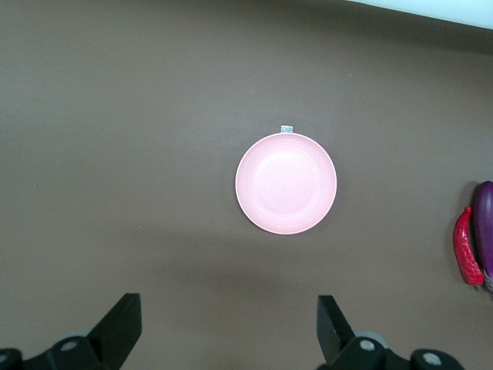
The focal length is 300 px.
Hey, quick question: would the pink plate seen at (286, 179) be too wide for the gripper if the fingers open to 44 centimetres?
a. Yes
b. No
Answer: b
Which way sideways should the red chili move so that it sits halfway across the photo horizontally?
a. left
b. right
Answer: a
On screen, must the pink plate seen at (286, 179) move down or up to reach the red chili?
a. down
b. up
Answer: a
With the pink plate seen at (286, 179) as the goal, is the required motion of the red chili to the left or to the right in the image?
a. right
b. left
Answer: b
